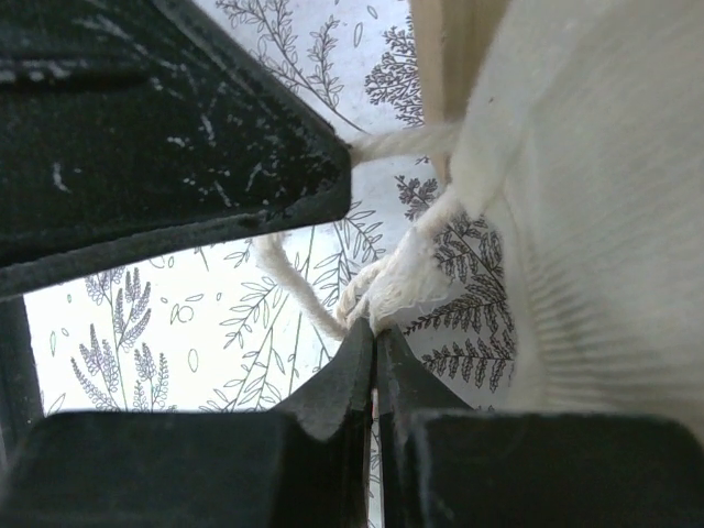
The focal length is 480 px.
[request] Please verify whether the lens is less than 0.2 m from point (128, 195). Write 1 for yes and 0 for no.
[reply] 1
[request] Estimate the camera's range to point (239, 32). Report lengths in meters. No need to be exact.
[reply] About 0.18 m.
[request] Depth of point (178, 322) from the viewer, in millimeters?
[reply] I'd estimate 173 mm.
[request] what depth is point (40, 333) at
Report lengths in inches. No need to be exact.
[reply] About 7 in from the camera.
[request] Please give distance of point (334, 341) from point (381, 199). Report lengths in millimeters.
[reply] Around 51 mm, point to point.
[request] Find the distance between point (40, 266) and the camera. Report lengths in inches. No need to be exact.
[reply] About 2 in from the camera.
